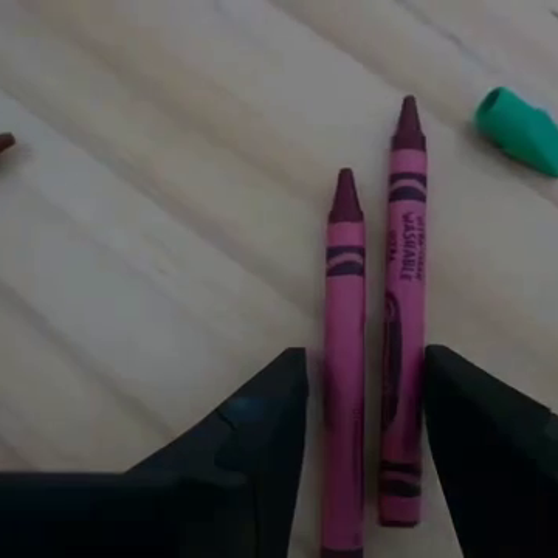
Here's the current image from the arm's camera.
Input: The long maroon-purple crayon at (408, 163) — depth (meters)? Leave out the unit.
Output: 0.103
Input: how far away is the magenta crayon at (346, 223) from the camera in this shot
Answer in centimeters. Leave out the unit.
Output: 10.0
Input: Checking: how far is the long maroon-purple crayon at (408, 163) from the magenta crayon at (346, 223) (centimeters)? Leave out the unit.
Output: 1.8
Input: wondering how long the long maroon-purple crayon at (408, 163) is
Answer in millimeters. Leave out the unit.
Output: 87
